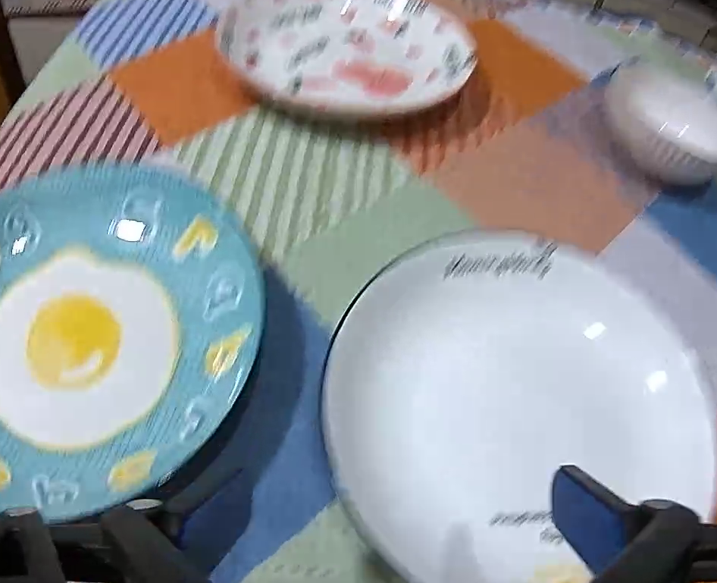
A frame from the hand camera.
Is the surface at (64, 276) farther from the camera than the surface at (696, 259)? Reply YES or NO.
NO.
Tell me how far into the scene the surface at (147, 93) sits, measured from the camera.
The distance from the camera to the surface at (147, 93) is 38.4 centimetres.
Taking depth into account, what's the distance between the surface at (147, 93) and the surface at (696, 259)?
The estimated distance from the surface at (696, 259) to the surface at (147, 93) is 42.2 centimetres.
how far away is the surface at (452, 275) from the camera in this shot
Seen from the camera, the surface at (452, 275) lies at a depth of 28.8 centimetres.
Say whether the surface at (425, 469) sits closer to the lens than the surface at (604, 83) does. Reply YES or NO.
YES.
